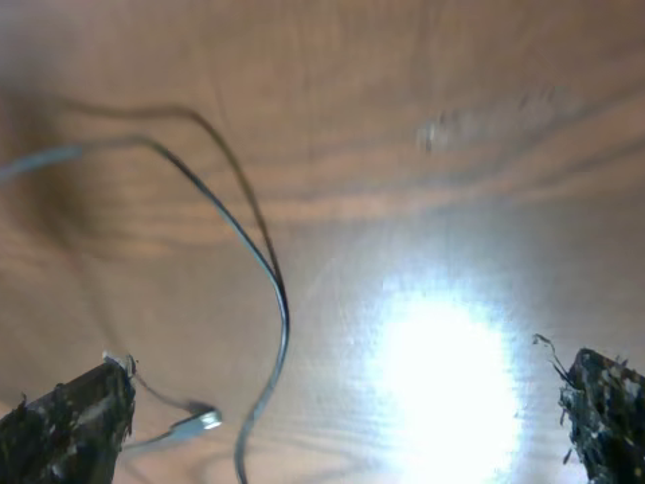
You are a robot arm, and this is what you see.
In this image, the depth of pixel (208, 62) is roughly 0.294 m.
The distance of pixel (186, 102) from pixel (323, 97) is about 0.107 m.
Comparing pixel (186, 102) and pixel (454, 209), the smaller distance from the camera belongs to pixel (454, 209).
